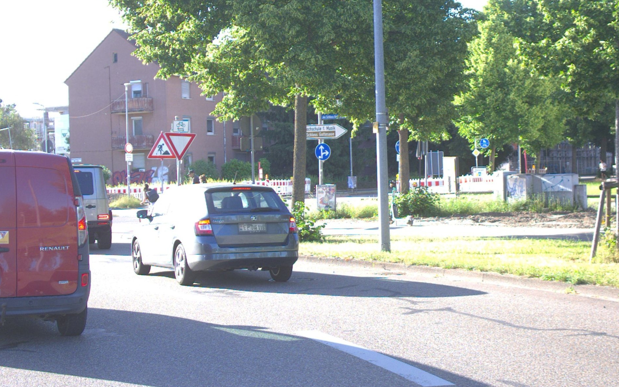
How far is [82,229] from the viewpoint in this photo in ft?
32.3

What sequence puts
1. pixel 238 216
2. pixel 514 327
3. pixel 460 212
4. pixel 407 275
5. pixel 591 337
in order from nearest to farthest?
pixel 591 337
pixel 514 327
pixel 238 216
pixel 407 275
pixel 460 212

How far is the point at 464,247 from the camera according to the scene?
65.9 feet

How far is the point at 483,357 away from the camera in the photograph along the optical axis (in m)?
9.18

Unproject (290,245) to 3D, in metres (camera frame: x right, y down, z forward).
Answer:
(-0.26, 0.71, 15.41)

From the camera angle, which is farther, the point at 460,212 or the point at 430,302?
the point at 460,212

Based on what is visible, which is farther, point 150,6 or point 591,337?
point 150,6

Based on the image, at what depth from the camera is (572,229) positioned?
24.2 metres

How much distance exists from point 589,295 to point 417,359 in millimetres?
5193

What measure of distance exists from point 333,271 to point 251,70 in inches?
460

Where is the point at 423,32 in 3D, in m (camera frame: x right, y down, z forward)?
(2.37, -3.31, 23.31)

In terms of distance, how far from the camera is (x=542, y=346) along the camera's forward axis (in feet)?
31.9

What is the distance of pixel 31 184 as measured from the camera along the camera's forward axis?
9668mm

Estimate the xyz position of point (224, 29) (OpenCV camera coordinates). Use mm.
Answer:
(-1756, -3354, 23144)

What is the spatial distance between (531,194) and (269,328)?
85.6 ft

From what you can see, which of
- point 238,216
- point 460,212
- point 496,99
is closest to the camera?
point 238,216

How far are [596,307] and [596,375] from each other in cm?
415

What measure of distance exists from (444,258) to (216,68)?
11472 mm

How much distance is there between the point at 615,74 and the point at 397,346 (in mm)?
8303

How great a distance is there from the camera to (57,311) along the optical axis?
9.69m

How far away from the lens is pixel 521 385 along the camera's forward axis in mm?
7947

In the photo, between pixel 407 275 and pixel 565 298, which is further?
pixel 407 275

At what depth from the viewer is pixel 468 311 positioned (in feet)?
39.8
